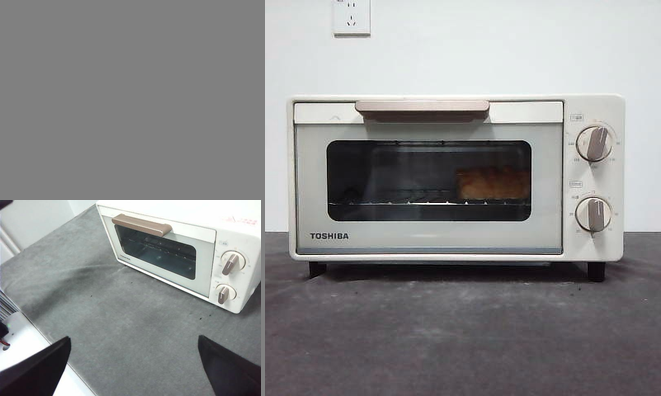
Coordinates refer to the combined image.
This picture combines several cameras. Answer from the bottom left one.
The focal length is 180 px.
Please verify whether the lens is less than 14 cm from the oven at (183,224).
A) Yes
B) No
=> B
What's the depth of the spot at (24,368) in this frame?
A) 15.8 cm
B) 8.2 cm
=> B
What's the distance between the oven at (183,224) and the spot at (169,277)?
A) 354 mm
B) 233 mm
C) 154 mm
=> C
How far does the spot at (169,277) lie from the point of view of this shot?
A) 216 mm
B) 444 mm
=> B
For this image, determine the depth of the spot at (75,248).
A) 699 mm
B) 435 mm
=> A
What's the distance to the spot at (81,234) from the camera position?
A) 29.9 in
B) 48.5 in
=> A
